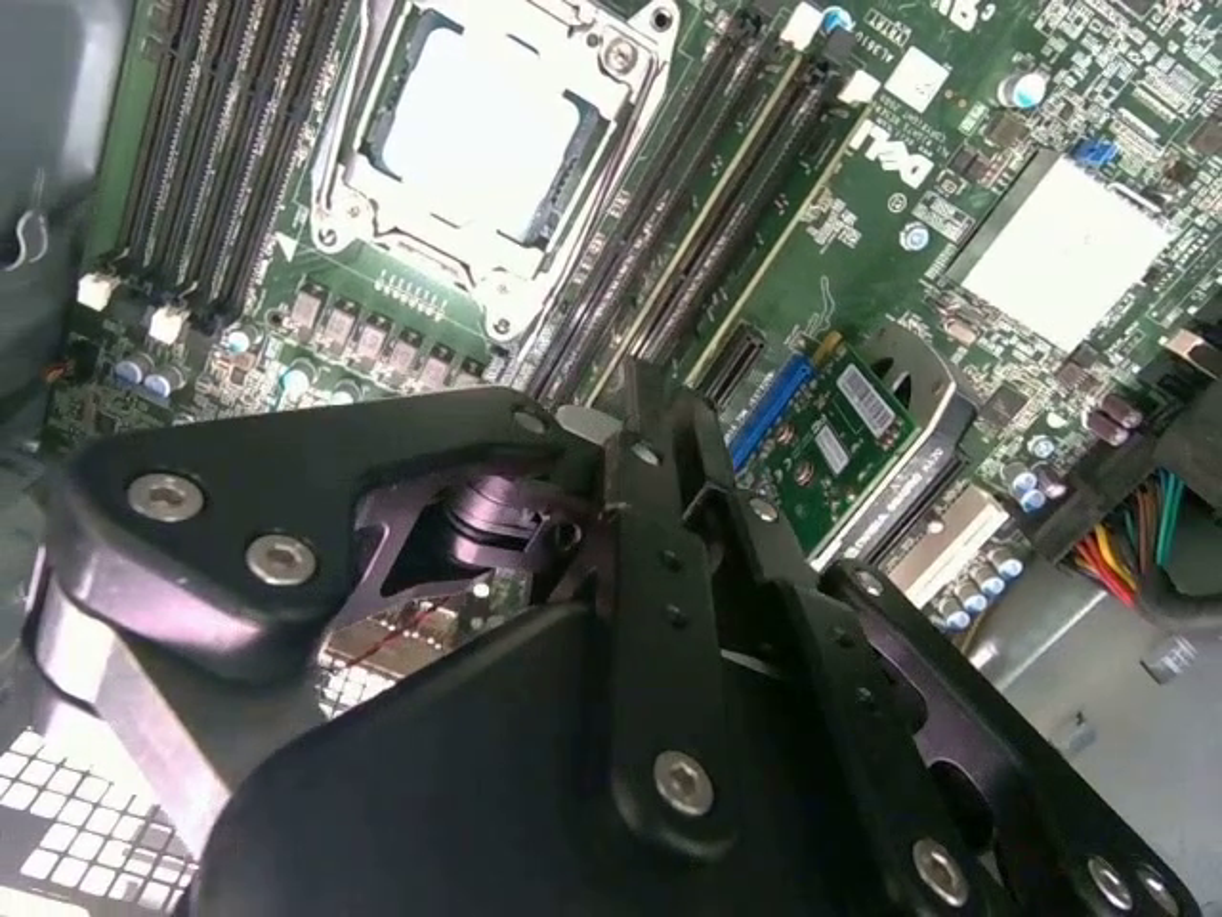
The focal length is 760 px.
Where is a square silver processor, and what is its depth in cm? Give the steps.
Location: (1066, 243)
Edge pixels: (997, 208), (1121, 297)
Size in the image = √((1121 − 997)² + (297 − 208)²) = 153 px
Physical size ≈ 4.5 cm
Depth = focal length × physical size / size in the image = 760 × 4.5 / 153 = 22.4 cm
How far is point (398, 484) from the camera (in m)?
0.091
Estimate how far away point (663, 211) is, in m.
0.214
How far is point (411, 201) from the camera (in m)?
0.208
